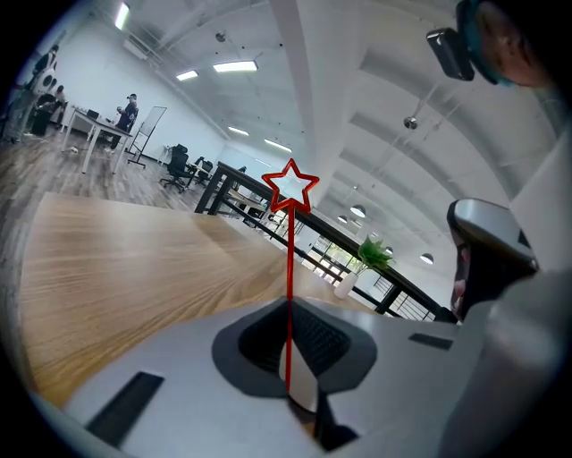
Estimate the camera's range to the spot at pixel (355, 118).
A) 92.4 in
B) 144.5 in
A
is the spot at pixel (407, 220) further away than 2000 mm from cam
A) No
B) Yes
B
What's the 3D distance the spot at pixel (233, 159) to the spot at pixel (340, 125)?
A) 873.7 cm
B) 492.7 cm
B
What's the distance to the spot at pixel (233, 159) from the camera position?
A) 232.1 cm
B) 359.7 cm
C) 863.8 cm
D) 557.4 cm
D
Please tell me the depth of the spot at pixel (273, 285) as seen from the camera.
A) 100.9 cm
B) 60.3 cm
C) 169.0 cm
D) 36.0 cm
D
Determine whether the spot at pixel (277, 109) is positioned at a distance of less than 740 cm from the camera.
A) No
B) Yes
B
